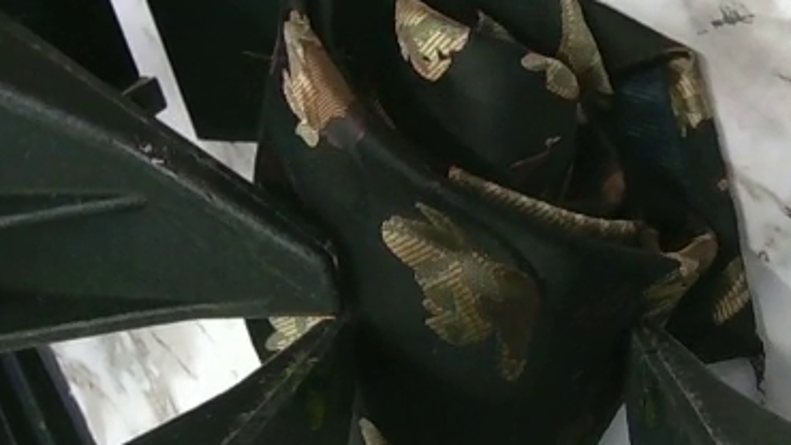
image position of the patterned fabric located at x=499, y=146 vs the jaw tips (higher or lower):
higher
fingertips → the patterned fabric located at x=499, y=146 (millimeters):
35
